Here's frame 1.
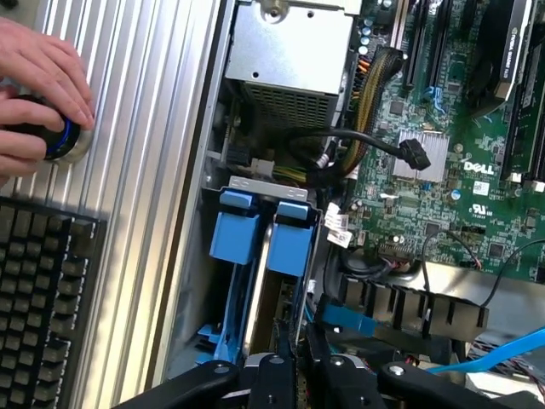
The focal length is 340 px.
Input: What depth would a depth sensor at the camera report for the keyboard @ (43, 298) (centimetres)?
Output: 33
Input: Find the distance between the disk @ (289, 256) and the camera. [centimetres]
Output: 19
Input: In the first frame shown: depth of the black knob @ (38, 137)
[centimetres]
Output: 32
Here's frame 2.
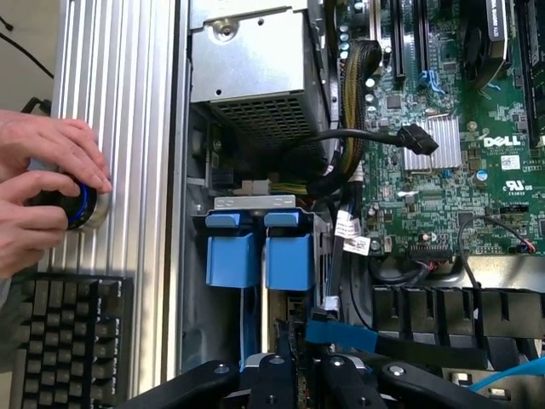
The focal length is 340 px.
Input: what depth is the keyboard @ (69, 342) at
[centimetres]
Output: 34
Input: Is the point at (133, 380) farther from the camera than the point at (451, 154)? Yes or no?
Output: yes
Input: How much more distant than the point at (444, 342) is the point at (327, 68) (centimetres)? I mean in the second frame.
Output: 9
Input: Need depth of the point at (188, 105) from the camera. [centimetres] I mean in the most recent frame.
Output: 19
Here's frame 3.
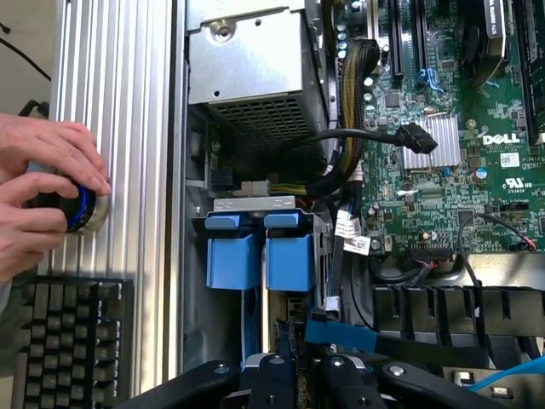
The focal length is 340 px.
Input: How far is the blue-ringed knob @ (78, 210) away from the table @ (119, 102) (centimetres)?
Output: 14
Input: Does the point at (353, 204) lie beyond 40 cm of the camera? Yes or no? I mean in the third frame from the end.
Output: no
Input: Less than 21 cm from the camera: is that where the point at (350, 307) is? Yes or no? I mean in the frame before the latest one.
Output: no
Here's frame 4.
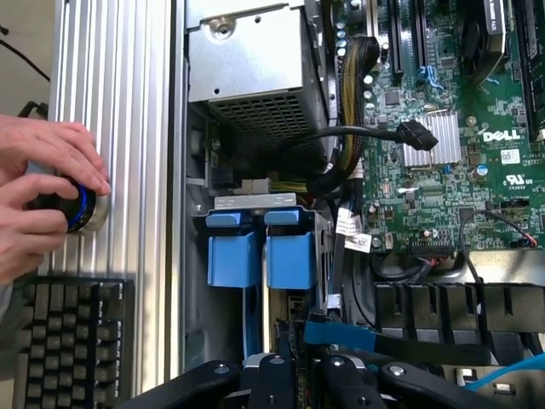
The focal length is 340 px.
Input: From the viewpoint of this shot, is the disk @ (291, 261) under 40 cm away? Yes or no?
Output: yes
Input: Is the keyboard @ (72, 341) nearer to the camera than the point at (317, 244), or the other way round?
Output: point at (317, 244)
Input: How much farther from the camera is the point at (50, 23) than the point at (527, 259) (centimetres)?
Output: 133
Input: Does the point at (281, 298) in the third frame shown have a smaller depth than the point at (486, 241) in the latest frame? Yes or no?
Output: yes
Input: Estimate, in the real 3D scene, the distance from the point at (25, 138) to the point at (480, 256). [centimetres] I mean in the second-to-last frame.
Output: 44
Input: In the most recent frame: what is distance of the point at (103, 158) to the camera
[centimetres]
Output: 40
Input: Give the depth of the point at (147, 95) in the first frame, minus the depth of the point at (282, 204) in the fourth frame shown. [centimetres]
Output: 20
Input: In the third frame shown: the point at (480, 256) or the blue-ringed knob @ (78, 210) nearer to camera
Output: point at (480, 256)
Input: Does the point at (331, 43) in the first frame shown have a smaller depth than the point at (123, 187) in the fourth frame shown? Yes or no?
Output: yes
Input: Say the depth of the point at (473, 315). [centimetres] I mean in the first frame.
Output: 23
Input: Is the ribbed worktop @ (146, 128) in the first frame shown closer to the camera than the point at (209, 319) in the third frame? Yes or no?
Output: no
